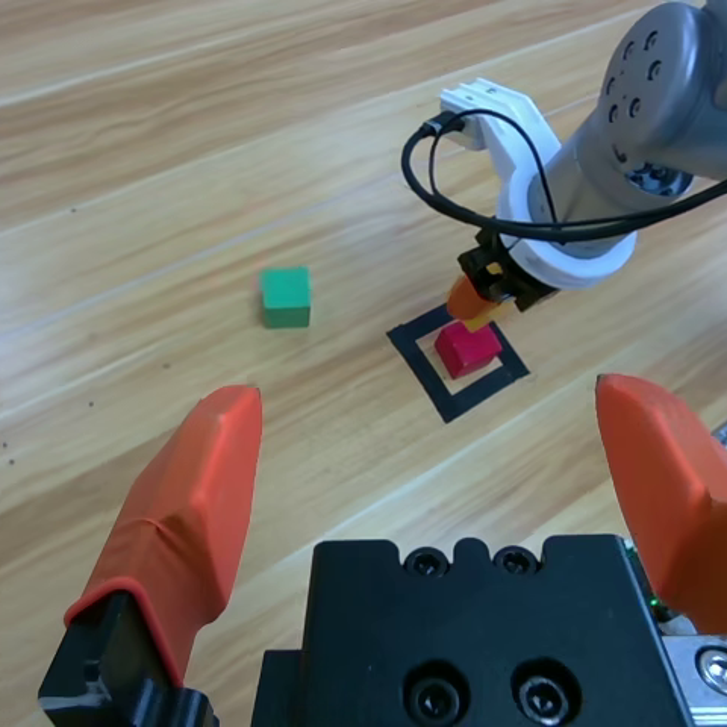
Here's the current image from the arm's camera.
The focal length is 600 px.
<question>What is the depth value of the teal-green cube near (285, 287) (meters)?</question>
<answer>0.522 meters</answer>
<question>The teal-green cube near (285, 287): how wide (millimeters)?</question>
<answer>40 millimeters</answer>
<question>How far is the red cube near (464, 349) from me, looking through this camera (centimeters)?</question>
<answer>53.3 centimeters</answer>
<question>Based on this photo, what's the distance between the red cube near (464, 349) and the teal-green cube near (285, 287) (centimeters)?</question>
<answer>16.7 centimeters</answer>
